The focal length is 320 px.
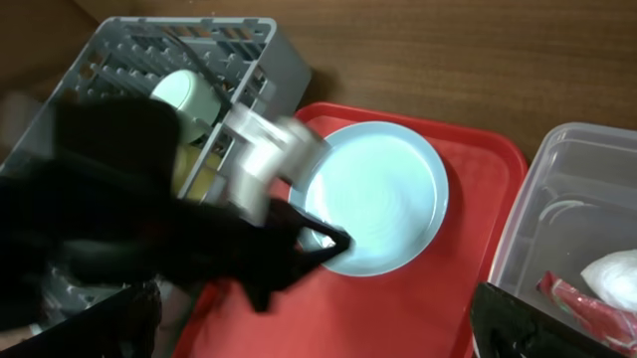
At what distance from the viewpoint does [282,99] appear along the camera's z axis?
18.08 inches

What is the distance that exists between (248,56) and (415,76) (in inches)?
10.20

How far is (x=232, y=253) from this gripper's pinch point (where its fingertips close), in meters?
0.130

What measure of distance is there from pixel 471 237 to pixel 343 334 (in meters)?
0.165

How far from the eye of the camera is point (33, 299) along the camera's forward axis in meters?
0.164

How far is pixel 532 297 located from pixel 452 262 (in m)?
0.071

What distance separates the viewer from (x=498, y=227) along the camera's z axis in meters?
0.315

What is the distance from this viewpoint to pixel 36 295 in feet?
0.540

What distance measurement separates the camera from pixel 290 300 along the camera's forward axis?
14.71 inches

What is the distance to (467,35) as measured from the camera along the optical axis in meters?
0.417

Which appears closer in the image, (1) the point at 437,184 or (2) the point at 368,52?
(1) the point at 437,184

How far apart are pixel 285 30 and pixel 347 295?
45.8 centimetres

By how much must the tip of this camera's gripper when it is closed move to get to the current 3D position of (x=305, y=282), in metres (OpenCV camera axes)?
(-0.012, 0.087, 0.280)

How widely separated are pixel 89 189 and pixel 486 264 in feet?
1.053

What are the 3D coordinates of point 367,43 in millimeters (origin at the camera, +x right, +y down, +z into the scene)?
(78, -201, 481)

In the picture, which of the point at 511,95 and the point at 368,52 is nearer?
the point at 511,95

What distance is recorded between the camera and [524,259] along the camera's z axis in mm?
295

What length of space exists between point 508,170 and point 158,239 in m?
0.327

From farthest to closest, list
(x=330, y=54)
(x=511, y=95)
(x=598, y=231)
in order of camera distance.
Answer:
1. (x=330, y=54)
2. (x=511, y=95)
3. (x=598, y=231)

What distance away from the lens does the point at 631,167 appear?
0.797 ft

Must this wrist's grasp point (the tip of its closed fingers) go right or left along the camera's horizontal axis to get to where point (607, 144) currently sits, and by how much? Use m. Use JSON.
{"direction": "right", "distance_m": 0.212}

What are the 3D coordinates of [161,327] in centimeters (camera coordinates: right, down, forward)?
(-18.8, 18.4, 39.2)

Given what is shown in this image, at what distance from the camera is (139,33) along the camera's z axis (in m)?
0.608

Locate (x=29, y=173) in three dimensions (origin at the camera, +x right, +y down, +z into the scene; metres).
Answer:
(-0.117, -0.002, 0.131)

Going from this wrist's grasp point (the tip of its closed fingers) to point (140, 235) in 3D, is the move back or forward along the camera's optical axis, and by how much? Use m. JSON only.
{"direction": "forward", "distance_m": 0.079}

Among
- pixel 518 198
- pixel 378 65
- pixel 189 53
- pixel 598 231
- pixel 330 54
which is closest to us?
pixel 518 198

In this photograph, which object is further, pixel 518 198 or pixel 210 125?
pixel 210 125
